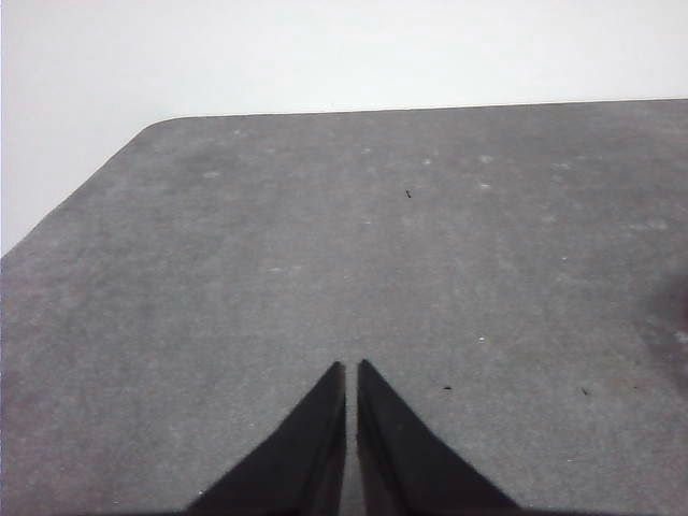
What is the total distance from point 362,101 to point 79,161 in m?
0.421

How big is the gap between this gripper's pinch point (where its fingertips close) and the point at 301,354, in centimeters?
17.8

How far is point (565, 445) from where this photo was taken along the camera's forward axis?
238 mm

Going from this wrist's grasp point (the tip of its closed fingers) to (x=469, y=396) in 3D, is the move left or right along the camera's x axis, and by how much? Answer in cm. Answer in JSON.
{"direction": "right", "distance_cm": 6.3}

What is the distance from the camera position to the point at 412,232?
411 millimetres

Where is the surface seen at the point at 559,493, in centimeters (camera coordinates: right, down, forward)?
(9.2, 10.5, 21.8)

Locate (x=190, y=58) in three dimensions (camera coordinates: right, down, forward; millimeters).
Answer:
(-213, -265, 649)

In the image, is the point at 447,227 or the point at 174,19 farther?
the point at 174,19

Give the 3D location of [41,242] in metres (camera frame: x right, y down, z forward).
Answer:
(-0.265, -0.014, 0.418)

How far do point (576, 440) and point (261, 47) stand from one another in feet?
1.940

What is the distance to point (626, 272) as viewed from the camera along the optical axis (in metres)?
0.353

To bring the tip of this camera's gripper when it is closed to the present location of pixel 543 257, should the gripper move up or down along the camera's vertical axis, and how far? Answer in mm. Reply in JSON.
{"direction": "up", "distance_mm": 31}

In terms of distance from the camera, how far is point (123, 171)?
547 mm

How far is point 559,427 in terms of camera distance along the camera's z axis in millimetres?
247

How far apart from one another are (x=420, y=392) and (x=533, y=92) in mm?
554

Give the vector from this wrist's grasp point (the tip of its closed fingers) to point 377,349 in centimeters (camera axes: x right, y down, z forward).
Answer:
(1.5, 2.6, 17.3)

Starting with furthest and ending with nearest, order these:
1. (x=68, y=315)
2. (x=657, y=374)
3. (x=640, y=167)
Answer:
(x=640, y=167), (x=68, y=315), (x=657, y=374)

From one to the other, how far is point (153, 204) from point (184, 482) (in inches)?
12.16

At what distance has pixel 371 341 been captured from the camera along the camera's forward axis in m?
0.303

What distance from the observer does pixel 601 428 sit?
0.245 metres

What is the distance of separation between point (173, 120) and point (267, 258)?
0.411 metres

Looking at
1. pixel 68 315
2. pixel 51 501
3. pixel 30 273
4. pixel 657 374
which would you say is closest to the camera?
pixel 51 501

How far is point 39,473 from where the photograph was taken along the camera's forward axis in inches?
9.28

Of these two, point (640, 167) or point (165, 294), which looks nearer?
point (165, 294)

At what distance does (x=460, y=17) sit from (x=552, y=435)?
55.6 centimetres

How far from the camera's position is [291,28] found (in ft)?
2.077
